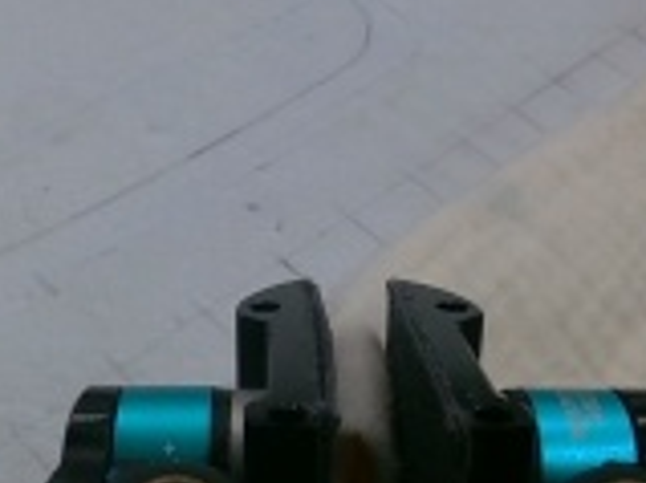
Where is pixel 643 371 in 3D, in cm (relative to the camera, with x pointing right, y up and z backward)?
(6.0, -2.4, -16.7)

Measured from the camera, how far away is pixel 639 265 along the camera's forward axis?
185 millimetres

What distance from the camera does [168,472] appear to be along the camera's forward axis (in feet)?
0.233

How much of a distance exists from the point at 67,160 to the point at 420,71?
91 millimetres

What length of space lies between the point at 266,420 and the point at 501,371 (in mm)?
90

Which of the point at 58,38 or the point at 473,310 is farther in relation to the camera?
the point at 58,38

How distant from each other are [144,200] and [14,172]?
2.6 centimetres

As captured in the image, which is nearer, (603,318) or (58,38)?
(603,318)

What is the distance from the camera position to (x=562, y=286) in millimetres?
176

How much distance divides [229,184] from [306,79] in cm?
4.3

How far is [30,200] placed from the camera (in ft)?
0.554

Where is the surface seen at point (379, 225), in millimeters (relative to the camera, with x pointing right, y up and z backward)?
(11, 3, -182)

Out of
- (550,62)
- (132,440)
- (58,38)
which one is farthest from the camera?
(550,62)

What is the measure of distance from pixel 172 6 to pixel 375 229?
8.5cm

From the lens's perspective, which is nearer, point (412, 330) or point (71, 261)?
point (412, 330)

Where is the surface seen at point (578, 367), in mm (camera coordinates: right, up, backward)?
(47, -23, -164)

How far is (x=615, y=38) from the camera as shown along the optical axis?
0.251 meters

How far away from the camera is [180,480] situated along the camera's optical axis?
7.0 cm

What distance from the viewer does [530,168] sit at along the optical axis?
0.665 ft

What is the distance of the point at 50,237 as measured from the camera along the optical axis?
0.163 metres

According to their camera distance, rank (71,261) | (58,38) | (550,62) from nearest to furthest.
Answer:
(71,261) → (58,38) → (550,62)

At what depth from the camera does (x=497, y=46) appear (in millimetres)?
237

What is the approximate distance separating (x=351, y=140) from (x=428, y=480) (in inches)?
4.92
